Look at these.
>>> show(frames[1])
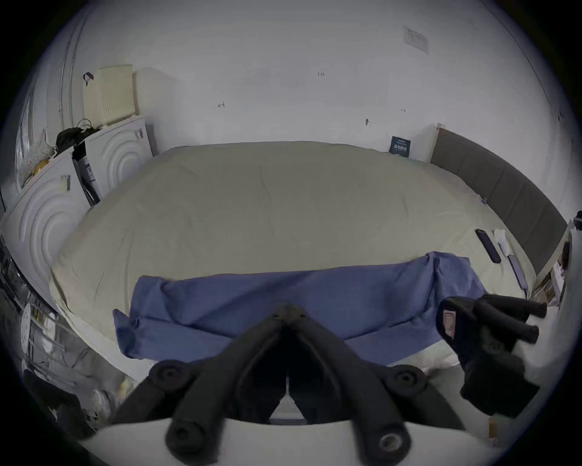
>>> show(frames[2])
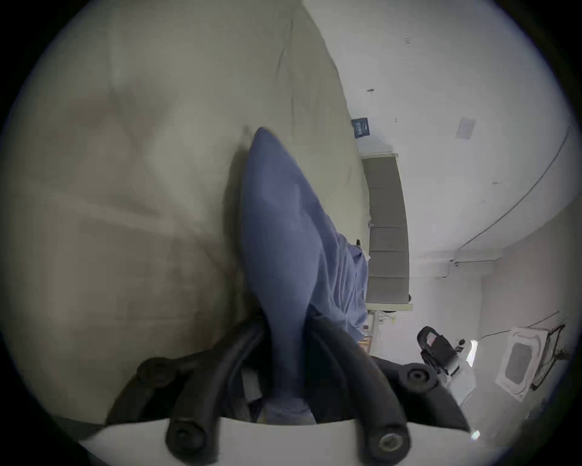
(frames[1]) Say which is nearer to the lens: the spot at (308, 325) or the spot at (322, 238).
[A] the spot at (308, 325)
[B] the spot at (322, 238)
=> A
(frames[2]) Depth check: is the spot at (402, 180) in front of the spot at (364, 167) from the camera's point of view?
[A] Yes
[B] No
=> B
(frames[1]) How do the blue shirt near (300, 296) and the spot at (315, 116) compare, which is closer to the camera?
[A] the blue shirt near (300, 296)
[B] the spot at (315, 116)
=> A
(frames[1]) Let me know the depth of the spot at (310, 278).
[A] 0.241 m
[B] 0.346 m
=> A
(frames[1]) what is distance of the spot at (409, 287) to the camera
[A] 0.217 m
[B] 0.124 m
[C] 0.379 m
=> A
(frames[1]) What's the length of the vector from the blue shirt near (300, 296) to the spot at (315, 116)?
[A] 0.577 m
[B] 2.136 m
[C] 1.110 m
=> C
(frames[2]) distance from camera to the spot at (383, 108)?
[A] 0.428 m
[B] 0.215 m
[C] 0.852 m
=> C
